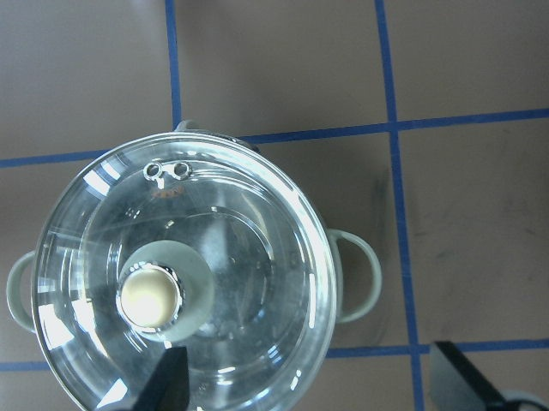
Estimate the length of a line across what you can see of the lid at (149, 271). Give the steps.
Real size ≈ 23.7 cm
Edges: (36, 271), (333, 271)
Apparent size = 333 − 36 = 297 px
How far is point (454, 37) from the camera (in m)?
0.43
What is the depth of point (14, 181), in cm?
47.1
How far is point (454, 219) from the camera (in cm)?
42.1
